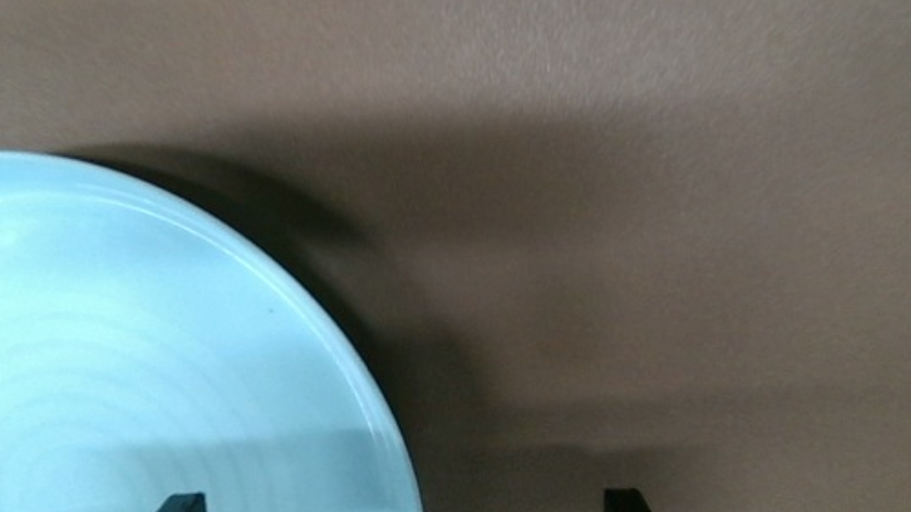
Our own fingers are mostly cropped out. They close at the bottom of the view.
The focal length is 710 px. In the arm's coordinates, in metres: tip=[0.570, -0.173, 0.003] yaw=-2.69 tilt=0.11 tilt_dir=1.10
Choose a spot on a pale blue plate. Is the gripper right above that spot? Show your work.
Pale blue plate: pixel (83, 414)
Going straight down, the gripper lands at: (407, 502)
Error right in the picture ≈ -0.085 m
Error up in the picture ≈ 0.016 m
Picture right, in the arm's axes = (cos(yaw), sin(yaw)) = (cos(-2.69), sin(-2.69)) = (-0.900, -0.436)
Picture up, in the arm's axes = (-sin(yaw), cos(yaw)) = (0.436, -0.900)
Move = error right · picture right + error up · picture up = -0.085 · (-0.900, -0.436) + 0.016 · (0.436, -0.900) = (0.083, 0.023) m
New position = tip + move = (0.570, -0.173) + (0.083, 0.023) = (0.653, -0.150) m
Distance to move = √(0.083² + 0.023²) = 0.086 m
Lined up (within 0.02 m)? 0.086 ≥ 0.02, so no
